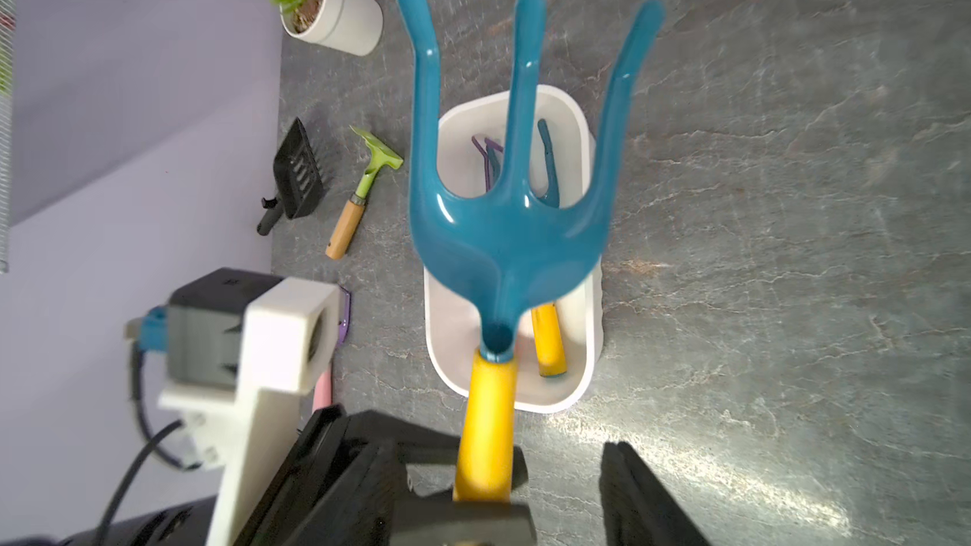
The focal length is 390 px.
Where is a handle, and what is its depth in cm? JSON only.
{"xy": [355, 207], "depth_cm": 49.4}
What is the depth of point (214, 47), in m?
0.555
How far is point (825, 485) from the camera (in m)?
0.267
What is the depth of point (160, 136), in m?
0.517
